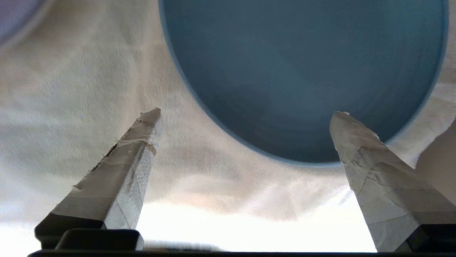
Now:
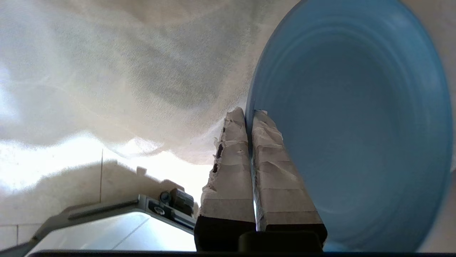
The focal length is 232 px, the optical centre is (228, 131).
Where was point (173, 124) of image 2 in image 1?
hidden
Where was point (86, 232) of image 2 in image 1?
out of view
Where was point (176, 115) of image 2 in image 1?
hidden
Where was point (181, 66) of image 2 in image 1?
[68, 129]
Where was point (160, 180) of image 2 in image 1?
hidden
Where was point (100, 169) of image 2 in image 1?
hidden
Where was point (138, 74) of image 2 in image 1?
[23, 157]
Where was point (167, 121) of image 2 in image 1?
hidden
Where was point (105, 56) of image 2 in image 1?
out of view
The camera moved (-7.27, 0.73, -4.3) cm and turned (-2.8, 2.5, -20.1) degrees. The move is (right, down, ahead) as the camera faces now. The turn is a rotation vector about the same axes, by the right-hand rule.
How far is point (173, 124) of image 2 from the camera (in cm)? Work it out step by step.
Same point in image 1: hidden, so can't triangulate
Depth ≈ 23.0 cm
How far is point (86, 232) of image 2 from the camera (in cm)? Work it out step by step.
Same point in image 1: out of view, so can't triangulate
Depth ≈ 38.6 cm
